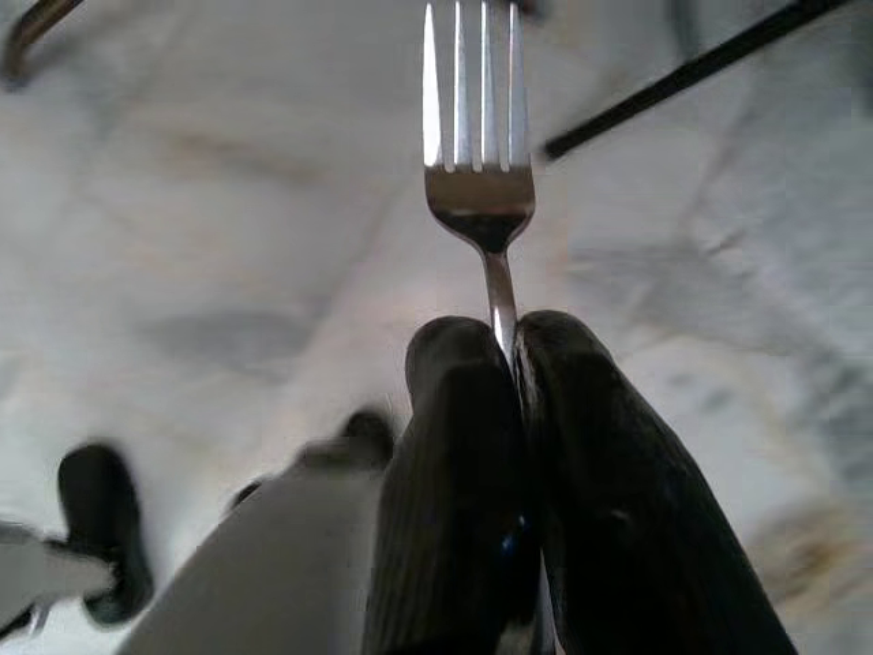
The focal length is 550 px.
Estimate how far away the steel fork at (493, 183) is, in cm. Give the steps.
Real span ≈ 2.3 cm
Edges: (426, 187), (532, 181)
Apparent span = √((532 − 426)² + (187 − 181)²) = 106 px
Depth = focal length × real span ÷ apparent span = 550 × 2.3 ÷ 106 = 11.9 cm
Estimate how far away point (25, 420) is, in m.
0.623
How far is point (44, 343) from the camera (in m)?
0.628
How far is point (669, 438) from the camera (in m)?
0.065
